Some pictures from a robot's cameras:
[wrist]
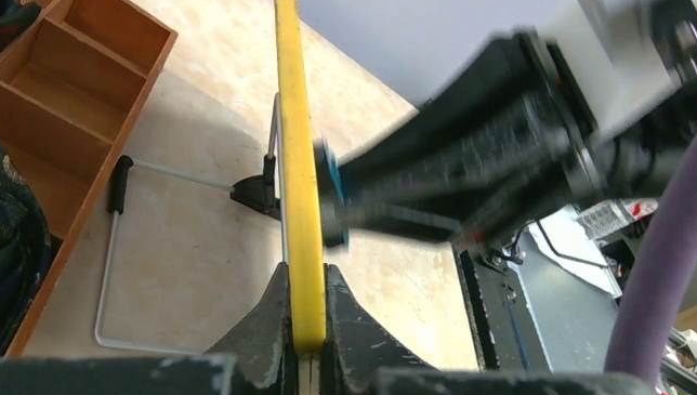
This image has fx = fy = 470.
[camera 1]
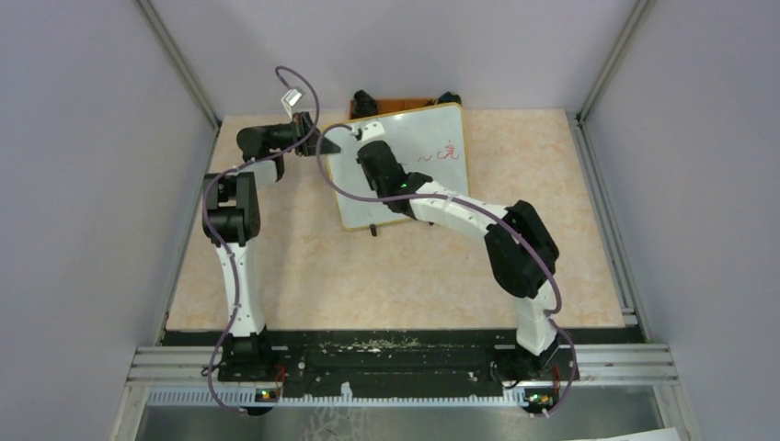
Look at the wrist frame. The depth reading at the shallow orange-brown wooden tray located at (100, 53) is 338 mm.
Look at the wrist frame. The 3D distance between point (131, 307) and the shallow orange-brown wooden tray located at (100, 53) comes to 191 mm.
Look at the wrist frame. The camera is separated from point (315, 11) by 825 mm.
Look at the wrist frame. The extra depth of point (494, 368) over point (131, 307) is 267 mm.
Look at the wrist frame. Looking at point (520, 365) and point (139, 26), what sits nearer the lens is point (139, 26).
